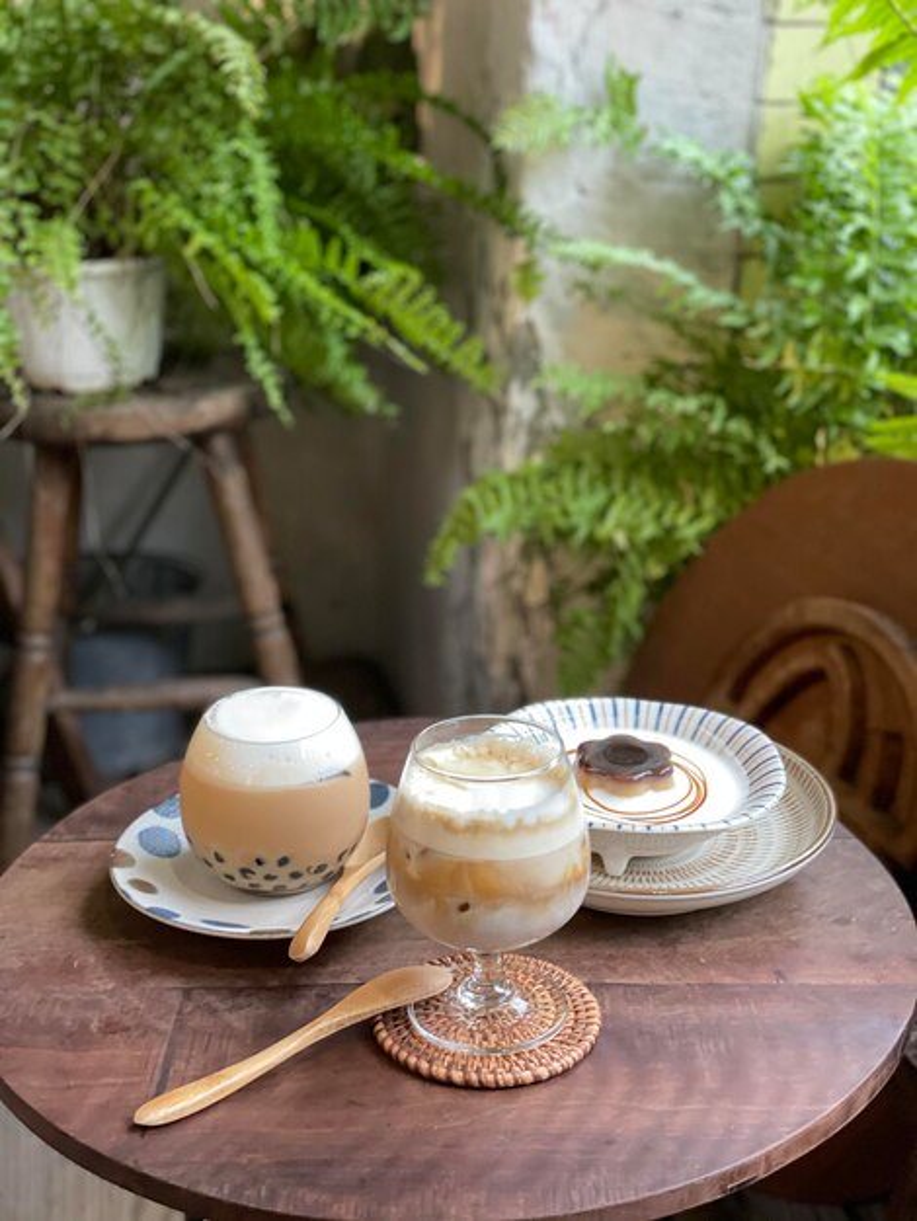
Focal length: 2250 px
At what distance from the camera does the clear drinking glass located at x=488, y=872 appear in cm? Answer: The clear drinking glass located at x=488, y=872 lies at roughly 95.7 centimeters from the camera.
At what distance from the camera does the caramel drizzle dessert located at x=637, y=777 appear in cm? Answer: The caramel drizzle dessert located at x=637, y=777 lies at roughly 110.6 centimeters from the camera.
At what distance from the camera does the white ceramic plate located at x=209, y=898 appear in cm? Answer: The white ceramic plate located at x=209, y=898 lies at roughly 107.3 centimeters from the camera.
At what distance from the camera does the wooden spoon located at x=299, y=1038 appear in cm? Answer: The wooden spoon located at x=299, y=1038 lies at roughly 97.7 centimeters from the camera.
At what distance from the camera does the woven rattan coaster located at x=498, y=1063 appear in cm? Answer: The woven rattan coaster located at x=498, y=1063 lies at roughly 97.7 centimeters from the camera.
